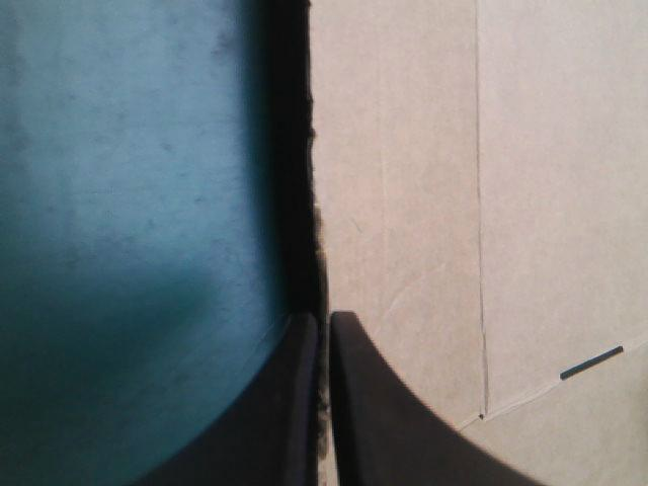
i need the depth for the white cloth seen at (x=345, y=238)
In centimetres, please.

This image doesn't seem to have a white cloth in it.

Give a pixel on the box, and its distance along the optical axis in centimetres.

(x=457, y=204), 22.1 centimeters

